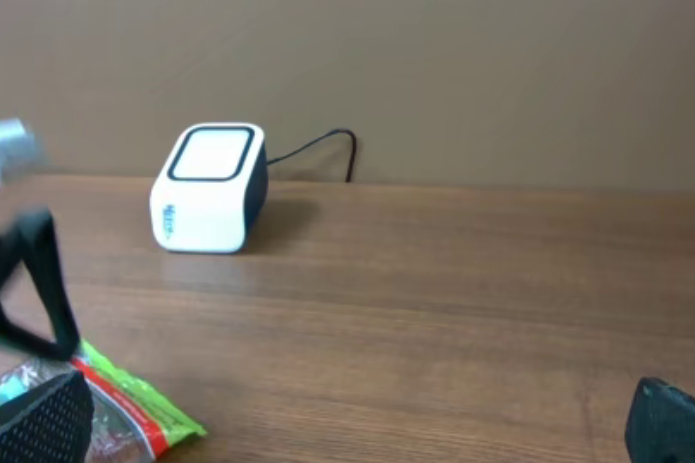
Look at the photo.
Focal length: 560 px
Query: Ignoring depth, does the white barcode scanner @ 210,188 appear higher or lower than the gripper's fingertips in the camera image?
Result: higher
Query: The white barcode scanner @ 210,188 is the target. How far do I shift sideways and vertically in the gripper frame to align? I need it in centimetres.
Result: left by 13.5 and down by 12.8
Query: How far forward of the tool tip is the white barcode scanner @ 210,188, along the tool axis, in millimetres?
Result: 383
